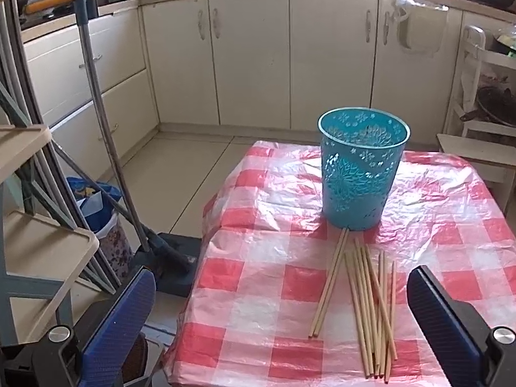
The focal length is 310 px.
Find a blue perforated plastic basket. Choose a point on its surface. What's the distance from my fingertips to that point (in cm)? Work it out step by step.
Where the fingertips would meet: at (278, 262), depth ≈ 13.1 cm
Blue perforated plastic basket: at (350, 186), depth ≈ 43.0 cm
Forward = object depth − fingertip depth = 43.0 − 13.1 = 29.9 cm
Right of the fingertips ≈ 10.0 cm
Down from the fingertips ≈ -2.7 cm
Distance = √(forward² + right² + down²) = √(29.9² + 10.0² + (-2.7)²) = 31.6 cm
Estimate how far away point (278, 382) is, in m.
0.281
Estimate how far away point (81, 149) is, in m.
1.088
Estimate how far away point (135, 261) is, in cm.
86.1
